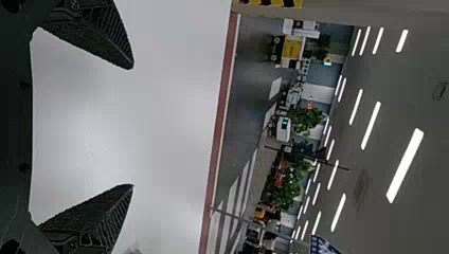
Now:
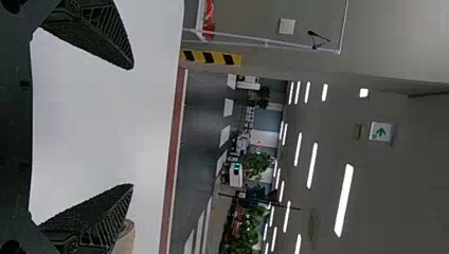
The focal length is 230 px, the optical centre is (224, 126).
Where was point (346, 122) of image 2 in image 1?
[425, 78]
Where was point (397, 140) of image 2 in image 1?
out of view
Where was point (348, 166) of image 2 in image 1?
[417, 131]
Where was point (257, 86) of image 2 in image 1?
[317, 34]
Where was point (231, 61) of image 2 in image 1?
[291, 3]
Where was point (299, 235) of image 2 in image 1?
[344, 194]
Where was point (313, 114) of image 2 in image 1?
[381, 68]
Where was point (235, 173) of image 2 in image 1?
[283, 127]
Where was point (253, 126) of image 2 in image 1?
[306, 79]
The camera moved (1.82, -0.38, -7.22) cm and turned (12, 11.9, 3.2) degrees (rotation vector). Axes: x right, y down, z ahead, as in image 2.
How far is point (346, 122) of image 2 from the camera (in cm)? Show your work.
Match in image 1: (425, 78)
Lens distortion: small
Without the rotation = (425, 78) rotated by (-12, -11.9, -3.2) degrees = (348, 122)
Disparity in x = 348 − 346 = 2 px, too small to triangulate
Depth ≈ 444.1 cm
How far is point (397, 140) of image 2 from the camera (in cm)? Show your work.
Match in image 1: out of view, so can't triangulate
Depth ≈ 274.1 cm
